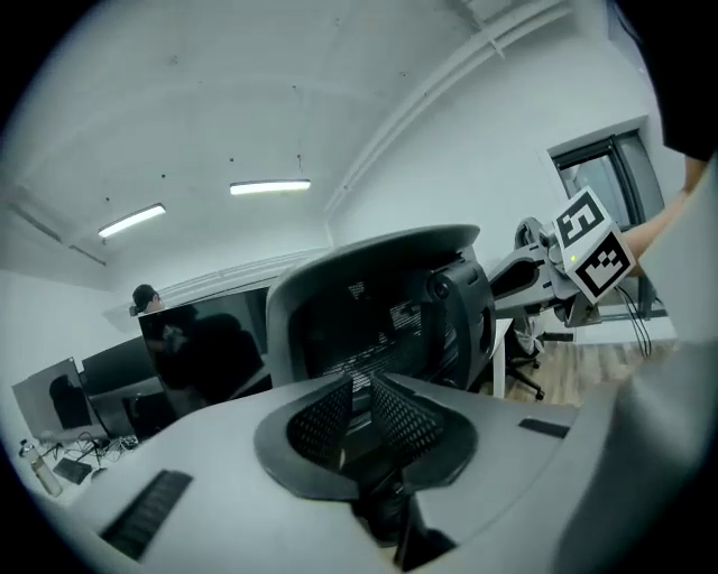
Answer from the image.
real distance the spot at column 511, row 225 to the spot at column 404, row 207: 1.48 m.
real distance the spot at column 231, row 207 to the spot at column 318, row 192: 1.84 m.
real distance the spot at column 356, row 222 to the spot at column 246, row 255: 2.36 m.
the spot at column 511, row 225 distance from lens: 1.34 m.
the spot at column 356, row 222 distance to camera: 3.42 m.
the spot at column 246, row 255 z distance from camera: 3.01 m.
